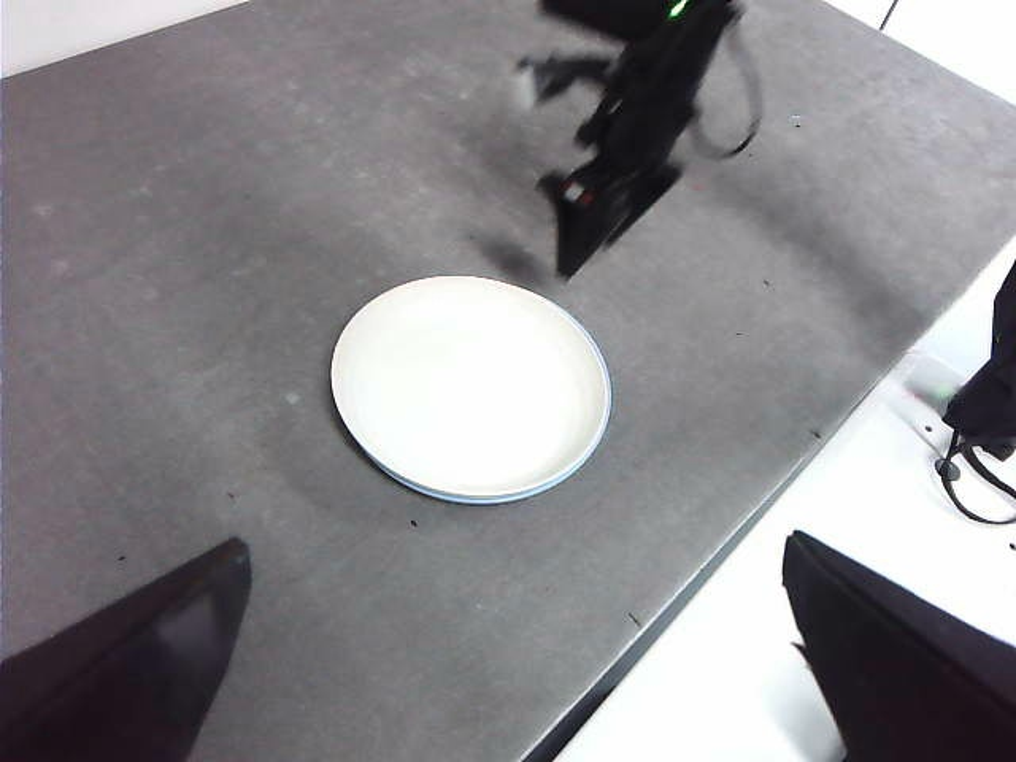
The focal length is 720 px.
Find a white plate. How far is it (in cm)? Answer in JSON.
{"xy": [472, 386], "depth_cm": 55.8}
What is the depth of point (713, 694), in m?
0.451
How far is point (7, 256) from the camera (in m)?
0.583
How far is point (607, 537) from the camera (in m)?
0.501
